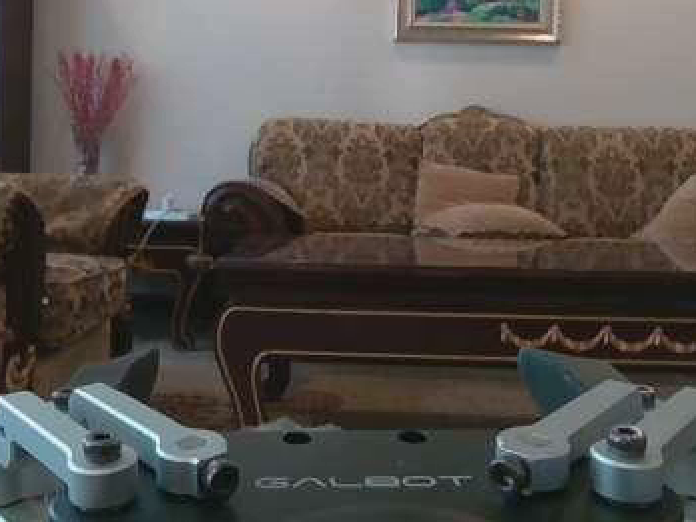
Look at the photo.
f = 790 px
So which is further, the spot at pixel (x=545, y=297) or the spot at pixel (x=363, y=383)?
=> The spot at pixel (x=363, y=383).
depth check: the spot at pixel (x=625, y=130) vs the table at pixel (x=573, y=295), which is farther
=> The spot at pixel (x=625, y=130).
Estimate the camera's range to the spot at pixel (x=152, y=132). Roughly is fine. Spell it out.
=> Twelve feet.
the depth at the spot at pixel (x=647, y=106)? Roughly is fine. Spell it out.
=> Thirteen feet.
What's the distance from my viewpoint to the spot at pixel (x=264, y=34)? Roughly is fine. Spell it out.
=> Twelve feet.
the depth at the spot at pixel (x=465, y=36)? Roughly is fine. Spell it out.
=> Twelve feet.
